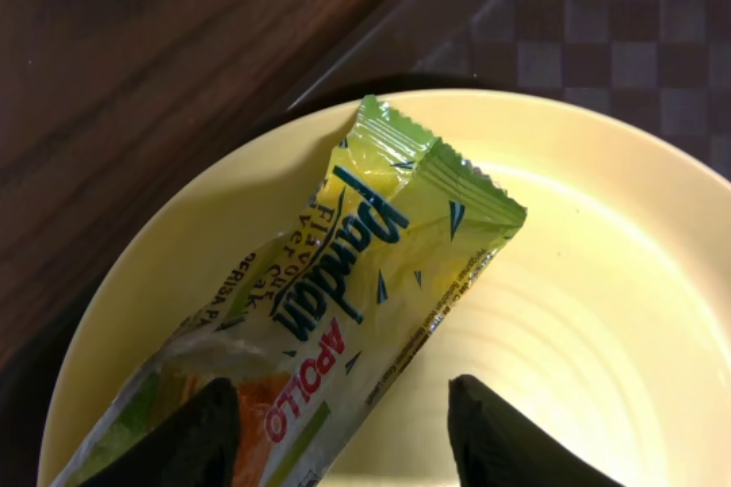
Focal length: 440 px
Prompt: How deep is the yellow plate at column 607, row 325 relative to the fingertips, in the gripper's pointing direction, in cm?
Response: 2 cm

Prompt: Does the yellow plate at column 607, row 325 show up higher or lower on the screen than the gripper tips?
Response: Higher

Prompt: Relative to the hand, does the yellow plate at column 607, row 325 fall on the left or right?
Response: Right

